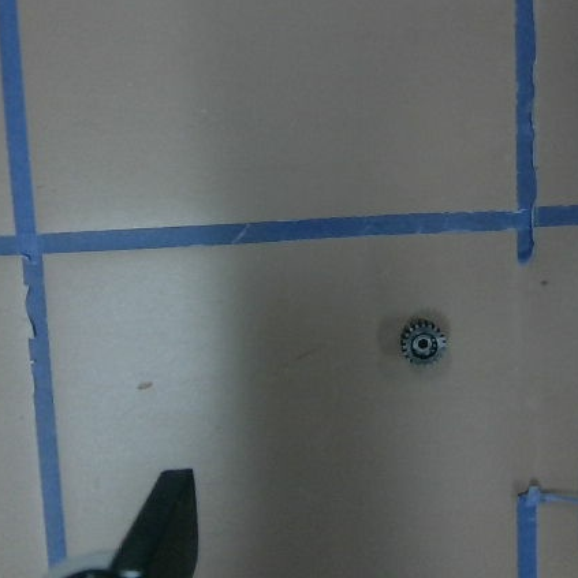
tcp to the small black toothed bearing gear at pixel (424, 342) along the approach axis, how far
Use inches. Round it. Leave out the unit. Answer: 6
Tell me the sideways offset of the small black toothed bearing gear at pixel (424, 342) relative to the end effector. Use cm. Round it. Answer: 3 right
